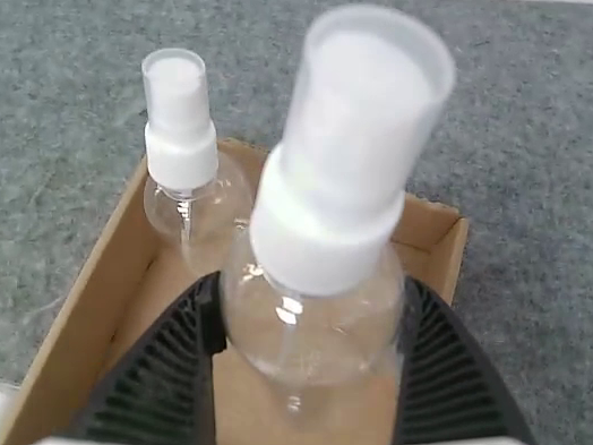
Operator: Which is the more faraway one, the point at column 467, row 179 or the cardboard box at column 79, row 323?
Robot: It's the point at column 467, row 179.
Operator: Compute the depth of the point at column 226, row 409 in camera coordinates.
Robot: I'd say 10.5 inches.
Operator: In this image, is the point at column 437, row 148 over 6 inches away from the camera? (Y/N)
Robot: Y
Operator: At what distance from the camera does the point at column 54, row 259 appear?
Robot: I'd estimate 11.9 inches.
